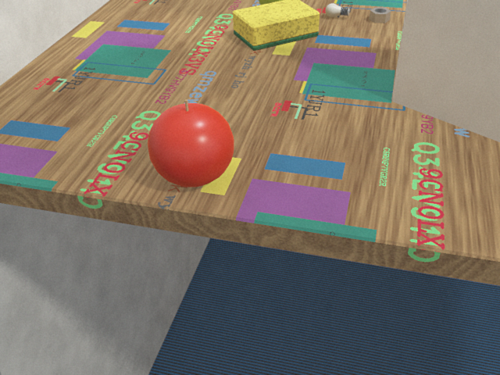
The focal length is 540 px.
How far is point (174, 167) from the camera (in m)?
0.456
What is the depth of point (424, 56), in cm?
55.2
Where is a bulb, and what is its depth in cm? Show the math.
Position in the image: (336, 10)
Edge pixels: (325, 8), (348, 15)
Size in the image = sqrt((348 - 325)^2 + (15 - 8)^2) = 24 px
Real size: about 3.4 cm
Distance from the camera = focal length * real size / size in the image = 540 * 3.4 / 24 = 76.5 cm
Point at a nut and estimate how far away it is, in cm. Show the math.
Position in the image: (380, 15)
Edge pixels: (369, 14), (389, 16)
Size in the image = sqrt((389 - 369)^2 + (16 - 14)^2) = 20 px
Real size: about 2.9 cm
Distance from the camera = focal length * real size / size in the image = 540 * 2.9 / 20 = 78.3 cm
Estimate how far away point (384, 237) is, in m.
0.438
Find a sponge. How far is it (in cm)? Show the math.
Position in the image: (275, 23)
Edge pixels: (233, 32), (319, 15)
Size in the image = sqrt((319 - 233)^2 + (32 - 15)^2) = 88 px
Real size: about 12.0 cm
Distance from the camera = focal length * real size / size in the image = 540 * 12.0 / 88 = 73.6 cm
